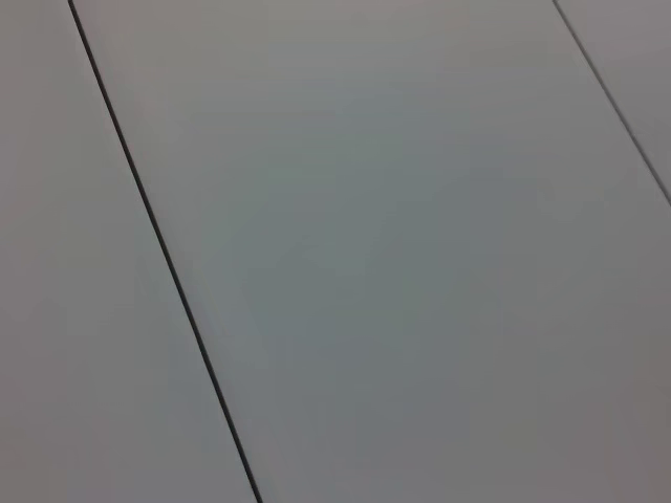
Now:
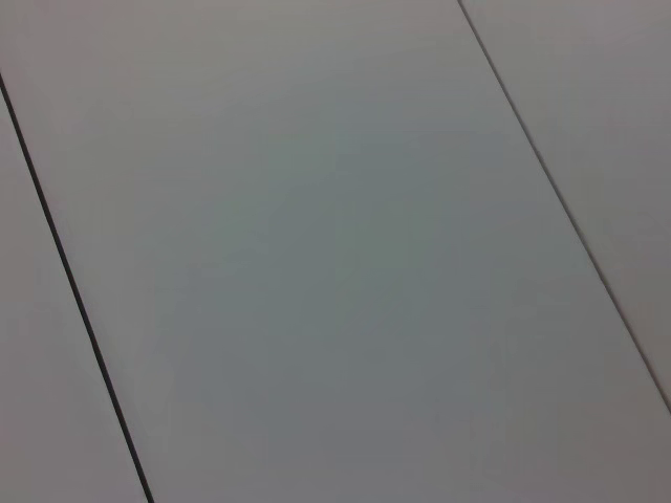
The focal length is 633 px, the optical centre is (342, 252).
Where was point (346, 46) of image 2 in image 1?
[433, 38]
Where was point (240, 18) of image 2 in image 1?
[327, 15]
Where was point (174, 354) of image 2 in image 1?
[274, 350]
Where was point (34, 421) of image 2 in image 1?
[146, 415]
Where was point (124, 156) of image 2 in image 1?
[221, 157]
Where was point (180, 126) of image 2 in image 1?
[273, 125]
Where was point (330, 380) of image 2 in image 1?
[428, 377]
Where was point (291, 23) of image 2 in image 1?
[377, 18]
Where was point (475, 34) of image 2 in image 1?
[565, 18]
